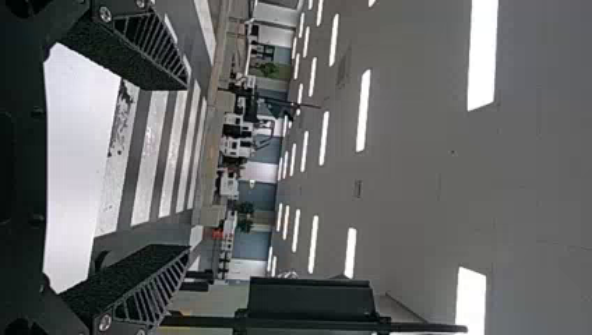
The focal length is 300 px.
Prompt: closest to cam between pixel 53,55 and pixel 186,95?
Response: pixel 53,55

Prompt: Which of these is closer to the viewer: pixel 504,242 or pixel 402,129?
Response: pixel 504,242

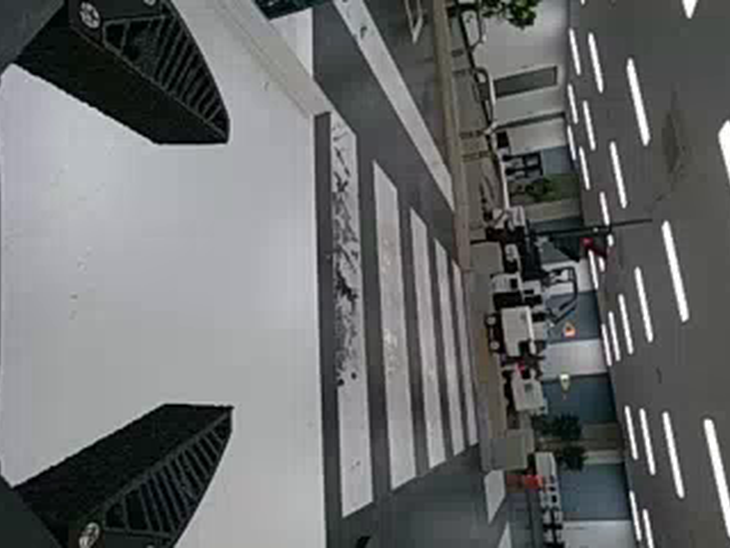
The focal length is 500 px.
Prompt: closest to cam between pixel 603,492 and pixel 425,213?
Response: pixel 425,213

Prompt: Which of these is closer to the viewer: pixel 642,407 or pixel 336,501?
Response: pixel 336,501

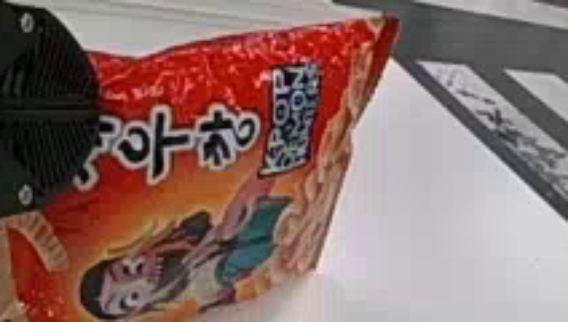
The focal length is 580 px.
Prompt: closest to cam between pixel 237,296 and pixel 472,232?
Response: pixel 237,296

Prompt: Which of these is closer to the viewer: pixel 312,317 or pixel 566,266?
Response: pixel 312,317

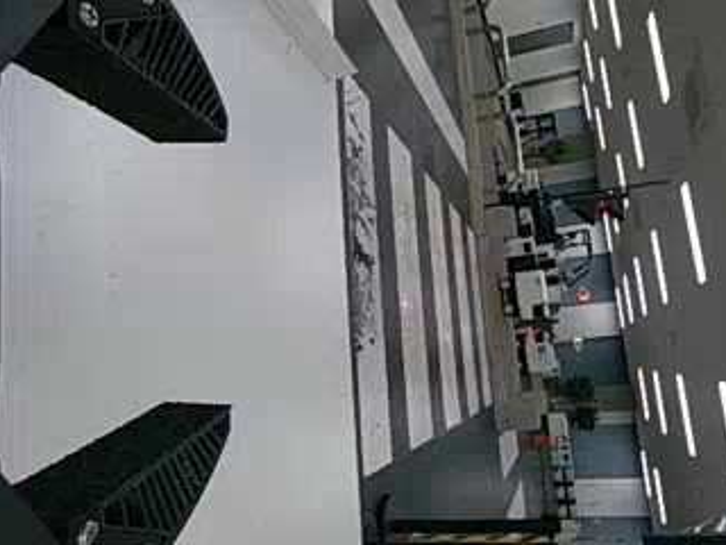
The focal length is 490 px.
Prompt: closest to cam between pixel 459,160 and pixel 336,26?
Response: pixel 336,26

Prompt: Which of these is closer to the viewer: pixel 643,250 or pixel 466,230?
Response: pixel 466,230

